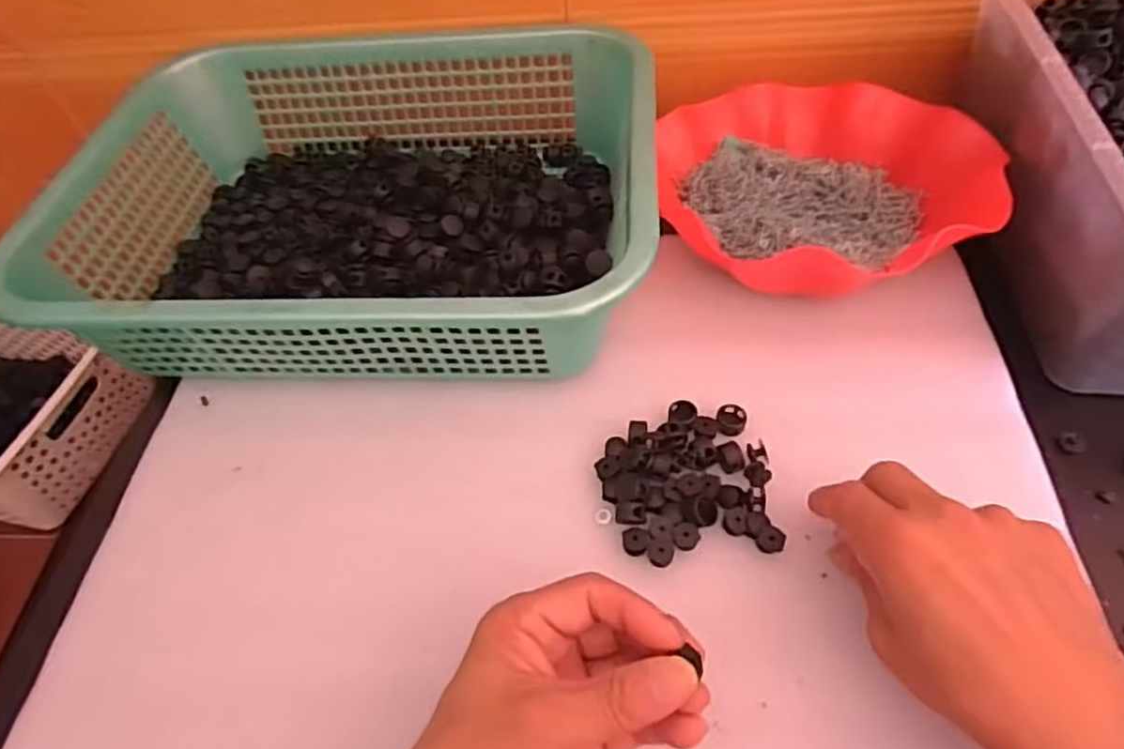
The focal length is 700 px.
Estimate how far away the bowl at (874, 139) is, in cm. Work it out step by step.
Opposite edges: (657, 192), (1010, 185)
Real size ~ 24.0 cm
Apparent size = sqrt((1010 - 657)**2 + (192 - 185)**2) = 353 px
Distance = focal length * real size / apparent size = 700 * 24.0 / 353 = 47.6 cm
